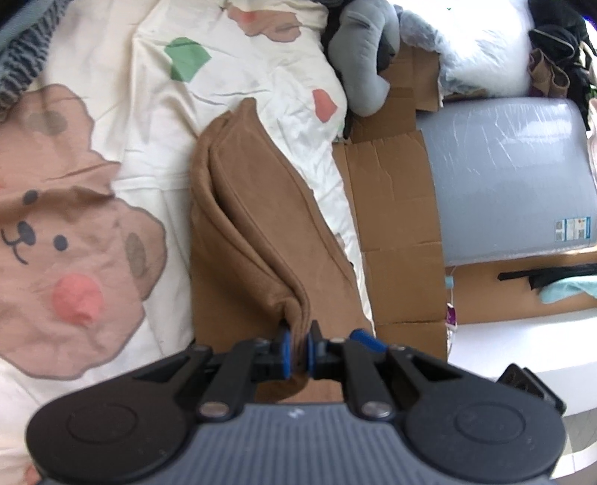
**Question:** I'd like the distance from the camera to the grey wrapped mattress near (511, 179). (Unit: inches) Format: JSON
**Answer:** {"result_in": 20.1}

**Question:** am i right that point (183, 139) is further from camera than point (202, 253)
Format: JSON
**Answer:** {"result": true}

**Question:** Does the camera see point (176, 311) from a shorter distance than point (116, 212)? Format: JSON
**Answer:** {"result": false}

**Question:** What's the camera's distance to point (303, 272)? (Unit: inches) Format: JSON
**Answer:** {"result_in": 14.0}

